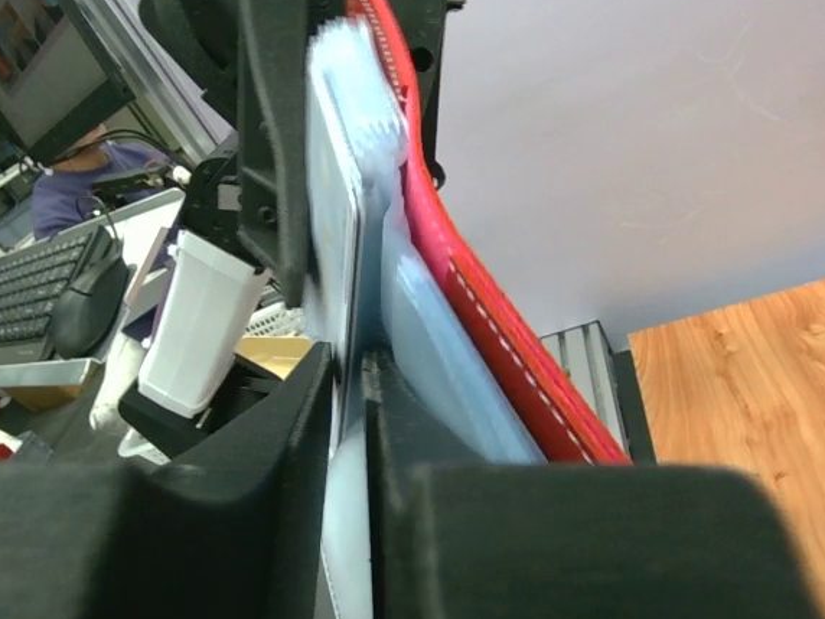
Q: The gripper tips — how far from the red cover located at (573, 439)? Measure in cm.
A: 6.0
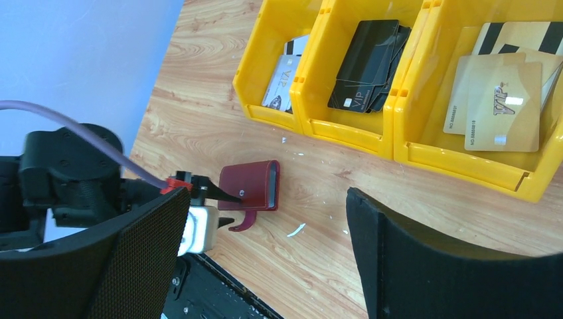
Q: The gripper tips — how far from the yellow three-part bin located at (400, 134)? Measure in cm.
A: 17.8
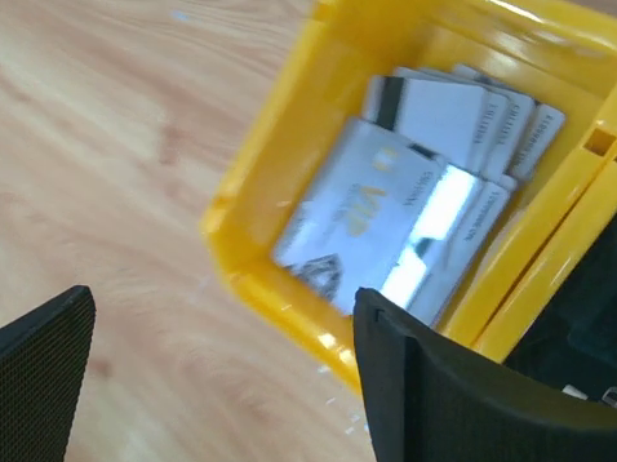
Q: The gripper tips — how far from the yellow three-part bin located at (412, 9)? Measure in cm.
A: 16.5
